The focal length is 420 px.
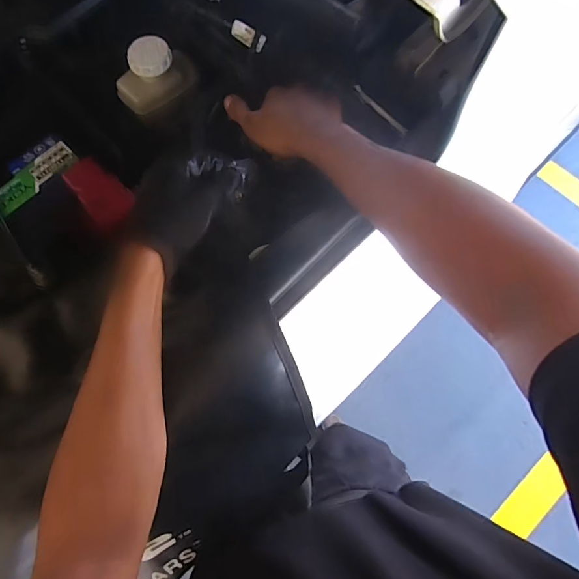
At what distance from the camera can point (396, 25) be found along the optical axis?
0.492m

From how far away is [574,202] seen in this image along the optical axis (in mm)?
1925

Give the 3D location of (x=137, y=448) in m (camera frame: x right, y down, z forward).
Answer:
(-0.123, 0.128, 0.326)

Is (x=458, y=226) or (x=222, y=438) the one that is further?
(x=222, y=438)

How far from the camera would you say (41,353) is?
42.3 cm

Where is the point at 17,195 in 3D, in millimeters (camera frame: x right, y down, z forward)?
(-365, -126, 523)

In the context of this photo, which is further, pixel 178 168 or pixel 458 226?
pixel 178 168

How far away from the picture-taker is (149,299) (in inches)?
13.63

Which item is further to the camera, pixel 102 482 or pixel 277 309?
pixel 277 309

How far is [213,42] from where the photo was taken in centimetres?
56.4

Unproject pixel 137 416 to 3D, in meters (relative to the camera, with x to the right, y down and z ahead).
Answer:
(-0.125, 0.104, 0.331)

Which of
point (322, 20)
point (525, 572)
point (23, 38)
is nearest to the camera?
point (525, 572)

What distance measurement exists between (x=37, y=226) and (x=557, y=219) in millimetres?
2050

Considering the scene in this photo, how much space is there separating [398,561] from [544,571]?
0.288ft

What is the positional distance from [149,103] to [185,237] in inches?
12.12

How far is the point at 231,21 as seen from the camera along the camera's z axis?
53.9 centimetres

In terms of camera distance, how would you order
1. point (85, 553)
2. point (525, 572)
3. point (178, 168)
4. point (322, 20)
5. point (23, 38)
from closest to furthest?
point (525, 572), point (85, 553), point (178, 168), point (322, 20), point (23, 38)

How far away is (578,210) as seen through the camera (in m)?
1.926

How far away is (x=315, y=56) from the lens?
1.713 ft

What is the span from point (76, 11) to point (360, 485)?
772mm

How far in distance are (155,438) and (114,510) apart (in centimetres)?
5.9

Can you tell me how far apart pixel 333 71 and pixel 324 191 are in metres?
0.161

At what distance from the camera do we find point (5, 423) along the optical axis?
384 millimetres
